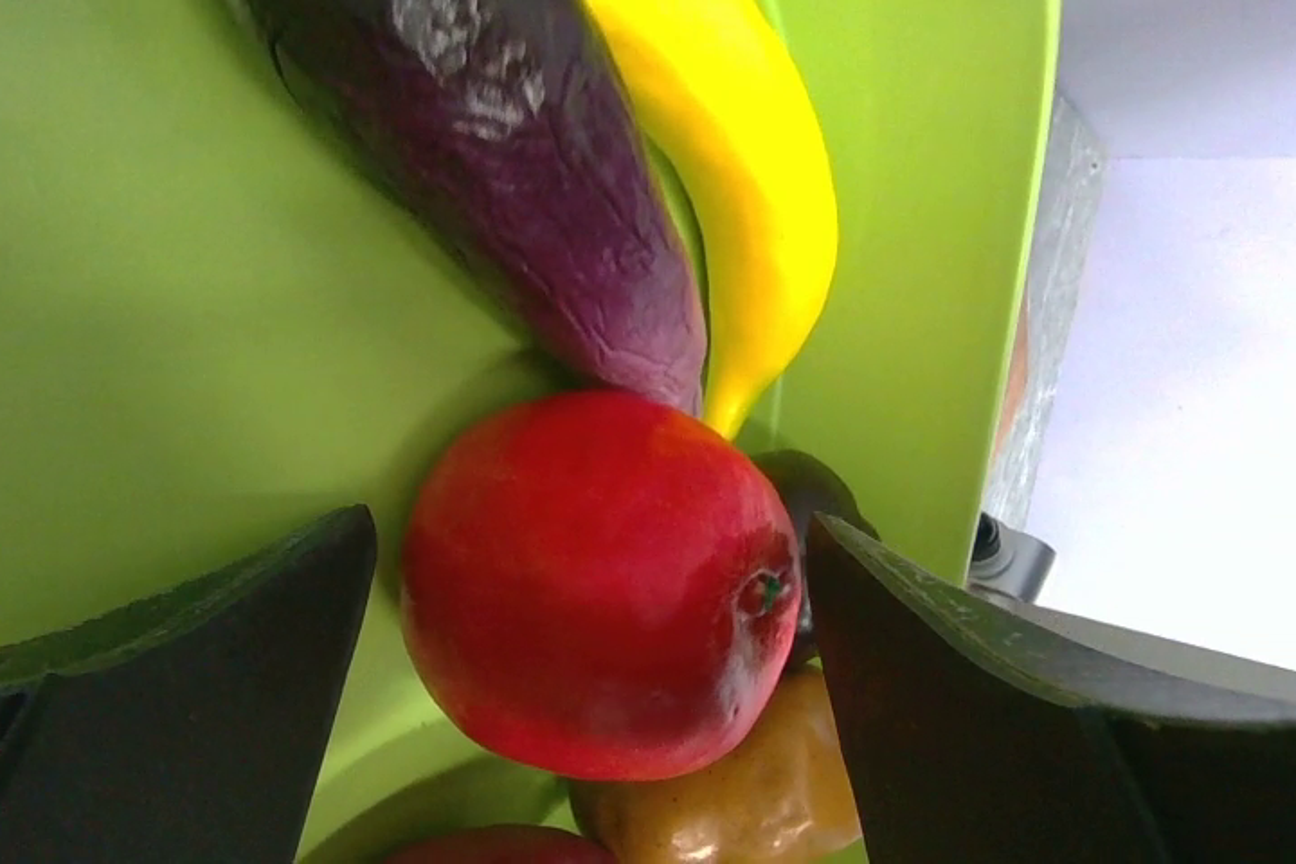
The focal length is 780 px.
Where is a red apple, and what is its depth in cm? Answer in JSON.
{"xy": [602, 567], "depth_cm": 13.0}
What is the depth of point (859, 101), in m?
0.207
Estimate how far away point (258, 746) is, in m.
0.103
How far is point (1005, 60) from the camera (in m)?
0.190
